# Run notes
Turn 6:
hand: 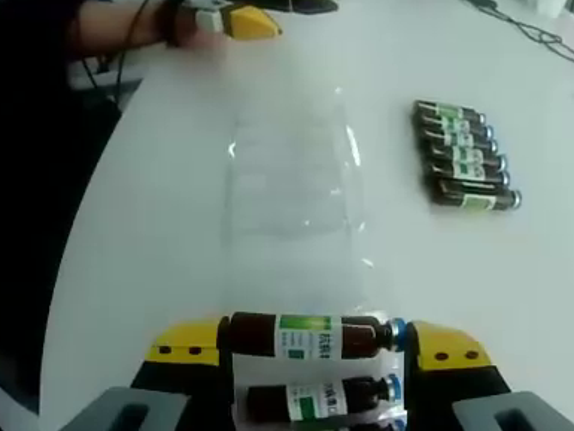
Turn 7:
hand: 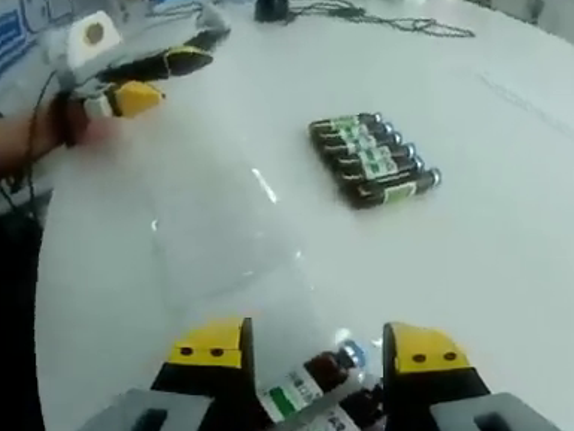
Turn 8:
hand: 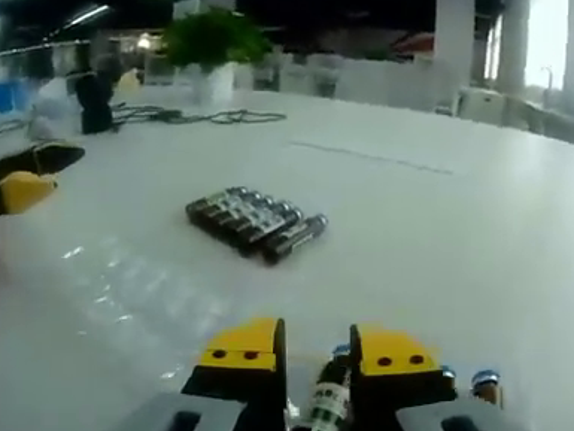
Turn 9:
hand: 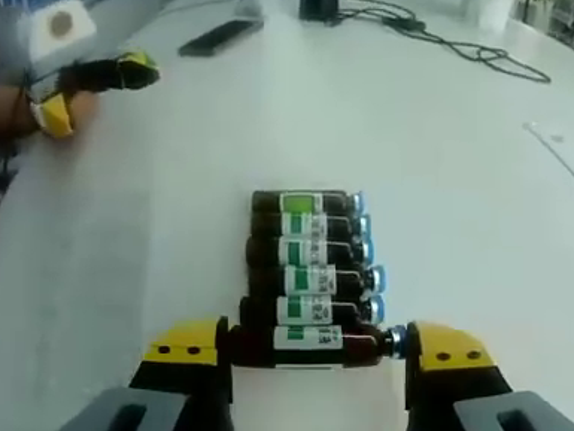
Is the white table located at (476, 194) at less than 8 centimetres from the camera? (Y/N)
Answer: N
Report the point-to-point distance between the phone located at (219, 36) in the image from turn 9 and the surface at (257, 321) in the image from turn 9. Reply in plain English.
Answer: Around 46.4 centimetres.
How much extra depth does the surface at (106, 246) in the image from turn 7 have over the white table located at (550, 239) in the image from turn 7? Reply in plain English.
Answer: It's 4.8 centimetres farther away.
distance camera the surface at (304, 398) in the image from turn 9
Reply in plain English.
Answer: The camera is 13.0 centimetres from the surface at (304, 398) in the image from turn 9.
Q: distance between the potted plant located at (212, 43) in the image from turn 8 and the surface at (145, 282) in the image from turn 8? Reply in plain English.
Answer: approx 83.7 centimetres
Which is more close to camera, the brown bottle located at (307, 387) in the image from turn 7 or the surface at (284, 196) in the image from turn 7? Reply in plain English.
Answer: Should be the brown bottle located at (307, 387) in the image from turn 7.
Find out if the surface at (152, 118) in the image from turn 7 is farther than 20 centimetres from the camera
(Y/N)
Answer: Y
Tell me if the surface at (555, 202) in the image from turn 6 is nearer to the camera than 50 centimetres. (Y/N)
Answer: Y
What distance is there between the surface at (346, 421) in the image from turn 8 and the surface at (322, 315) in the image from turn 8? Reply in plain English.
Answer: About 8.3 centimetres, straight-line.
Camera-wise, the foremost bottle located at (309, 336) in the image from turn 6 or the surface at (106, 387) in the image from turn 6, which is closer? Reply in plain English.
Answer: The foremost bottle located at (309, 336) in the image from turn 6.
